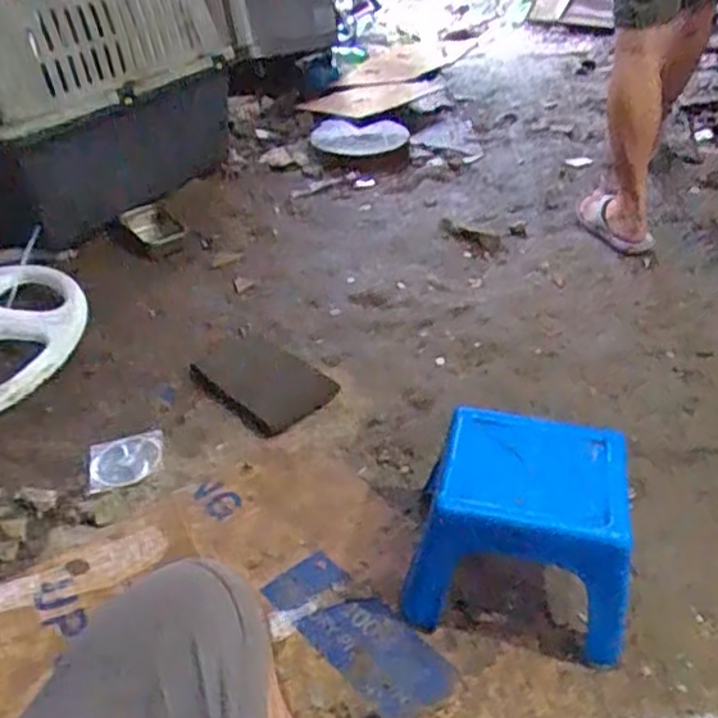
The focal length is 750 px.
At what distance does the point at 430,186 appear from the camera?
7.109ft

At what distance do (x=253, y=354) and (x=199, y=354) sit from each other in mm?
104

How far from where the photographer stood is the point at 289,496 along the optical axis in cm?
120.6

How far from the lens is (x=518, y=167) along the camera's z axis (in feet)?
7.29

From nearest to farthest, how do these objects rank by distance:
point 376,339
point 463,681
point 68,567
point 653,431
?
point 463,681 → point 68,567 → point 653,431 → point 376,339

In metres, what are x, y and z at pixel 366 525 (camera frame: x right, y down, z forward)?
(0.011, 0.260, 1.174)

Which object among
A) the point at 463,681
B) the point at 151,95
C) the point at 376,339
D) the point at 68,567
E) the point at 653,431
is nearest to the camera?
the point at 463,681

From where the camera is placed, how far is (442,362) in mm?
1499

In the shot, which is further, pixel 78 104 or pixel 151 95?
pixel 151 95

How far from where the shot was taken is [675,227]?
6.161ft

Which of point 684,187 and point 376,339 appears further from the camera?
point 684,187

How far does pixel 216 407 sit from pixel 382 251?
677 mm

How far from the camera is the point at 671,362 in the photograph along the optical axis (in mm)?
1502

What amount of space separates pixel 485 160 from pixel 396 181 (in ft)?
0.97

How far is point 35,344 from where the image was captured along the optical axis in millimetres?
1395

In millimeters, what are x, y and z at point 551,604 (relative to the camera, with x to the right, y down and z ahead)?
(276, 352, 1075)

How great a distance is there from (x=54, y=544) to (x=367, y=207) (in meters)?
1.25

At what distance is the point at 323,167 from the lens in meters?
2.33

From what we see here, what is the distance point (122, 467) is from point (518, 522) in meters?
0.69

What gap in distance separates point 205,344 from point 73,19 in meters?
0.82

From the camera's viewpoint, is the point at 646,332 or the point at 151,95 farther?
the point at 151,95

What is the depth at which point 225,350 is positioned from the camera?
1.48m

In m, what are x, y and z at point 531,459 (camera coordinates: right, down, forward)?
(0.233, 0.136, 1.013)
